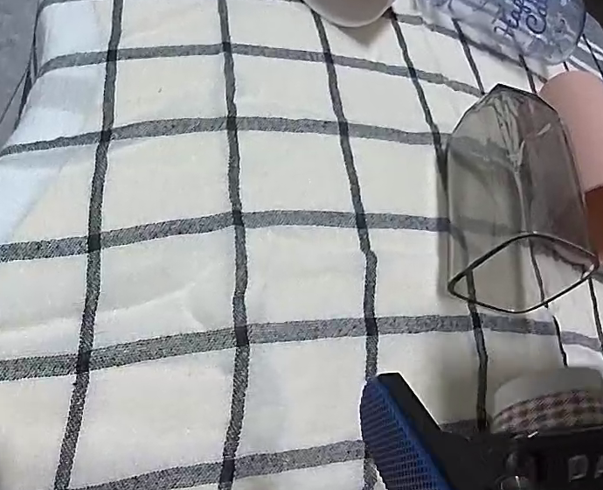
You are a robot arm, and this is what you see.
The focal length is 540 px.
Tell me the distance from the viewpoint to the spot at pixel column 233, row 222. 230mm
From the camera's point of view, is the spot at pixel column 114, row 295 or the spot at pixel column 480, row 233 farther away? the spot at pixel column 480, row 233
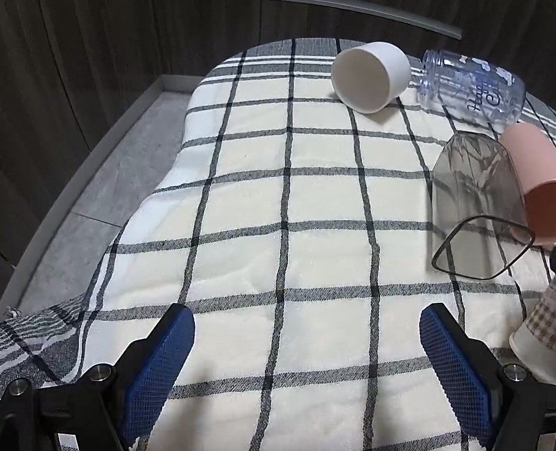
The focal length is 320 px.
Tell me the distance from the viewpoint to the spot at pixel column 277, row 201. 236mm
From the camera's point of view, is the spot at pixel column 396, row 378 or the spot at pixel column 477, row 147 farther away? the spot at pixel column 477, row 147
